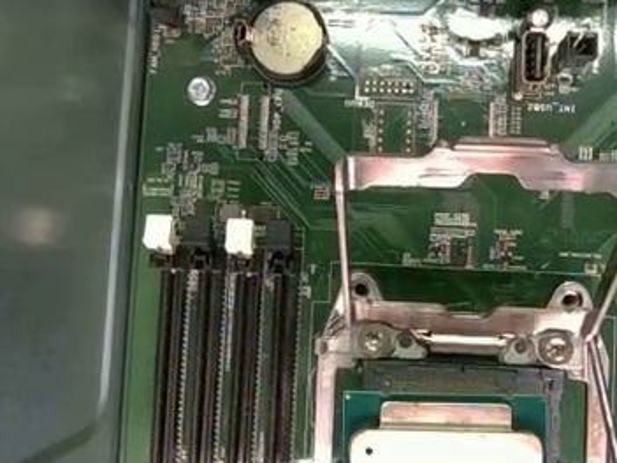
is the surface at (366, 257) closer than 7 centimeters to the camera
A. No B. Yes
A.
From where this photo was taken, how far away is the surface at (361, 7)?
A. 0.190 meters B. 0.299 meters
A.
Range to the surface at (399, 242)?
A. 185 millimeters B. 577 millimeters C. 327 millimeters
A.
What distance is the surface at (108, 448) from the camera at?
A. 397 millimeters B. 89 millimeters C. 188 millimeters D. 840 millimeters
C.
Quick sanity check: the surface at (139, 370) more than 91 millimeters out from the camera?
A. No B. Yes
B.
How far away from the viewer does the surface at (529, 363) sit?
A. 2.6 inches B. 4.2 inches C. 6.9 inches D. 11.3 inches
C.
